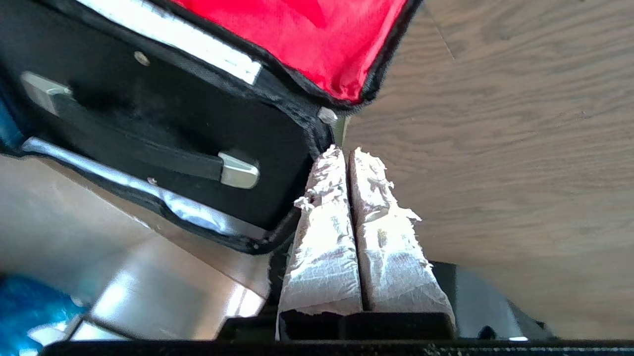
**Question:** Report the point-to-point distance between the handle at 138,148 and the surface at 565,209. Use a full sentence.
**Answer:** distance from the handle at 138,148 to the surface at 565,209 is roughly 509 mm

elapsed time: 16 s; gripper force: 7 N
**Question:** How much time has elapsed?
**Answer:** 16 seconds have elapsed.

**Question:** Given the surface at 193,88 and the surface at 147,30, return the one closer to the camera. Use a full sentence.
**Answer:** Checking the surface at 193,88 against the surface at 147,30, the one with less depth is the surface at 147,30.

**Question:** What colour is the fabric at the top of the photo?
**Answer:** The fabric is bright red.

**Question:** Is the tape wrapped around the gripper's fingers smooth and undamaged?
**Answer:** No, it's torn and ragged.

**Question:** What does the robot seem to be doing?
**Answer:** The gripper seems to be working at the edge of a black case with a red lining, perhaps to open or close it.

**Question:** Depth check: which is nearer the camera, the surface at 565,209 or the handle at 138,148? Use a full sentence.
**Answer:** Between the surface at 565,209 and the handle at 138,148, the one more in the foreground is the handle at 138,148.

